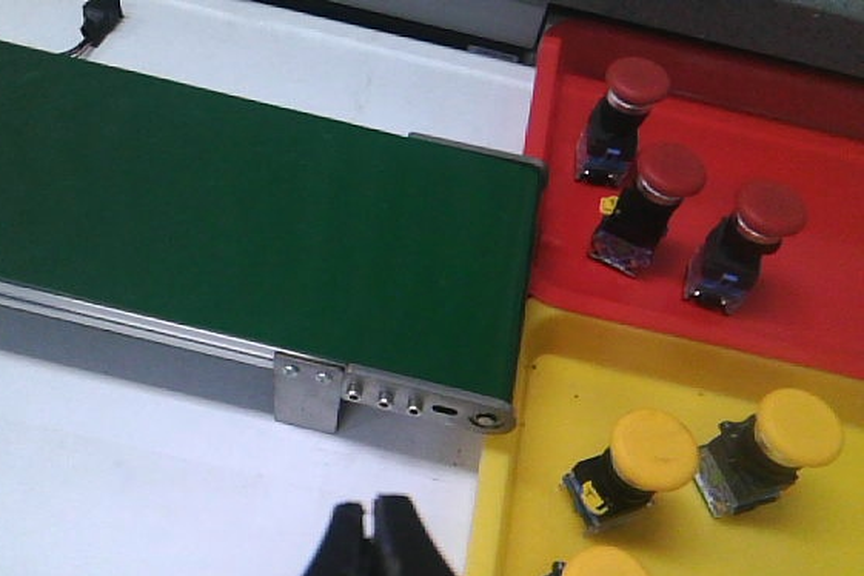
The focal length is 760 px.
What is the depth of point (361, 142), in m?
0.412
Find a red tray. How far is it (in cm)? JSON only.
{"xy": [756, 116], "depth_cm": 55.8}
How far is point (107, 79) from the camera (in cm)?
41.7
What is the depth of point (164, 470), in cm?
37.9
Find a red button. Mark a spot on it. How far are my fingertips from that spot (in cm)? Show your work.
Where the fingertips would meet: at (385, 560), depth ~ 11.7 cm
Red button: at (636, 77), depth ~ 45.0 cm
Ahead = object depth - fingertip depth = 45.0 - 11.7 = 33.3 cm
Right of the fingertips ~ 15.6 cm
Down from the fingertips ~ -19.3 cm
Total distance = sqrt(ahead**2 + right**2 + down**2) = sqrt(33.3**2 + 15.6**2 + (-19.3)**2) = 41.5 cm
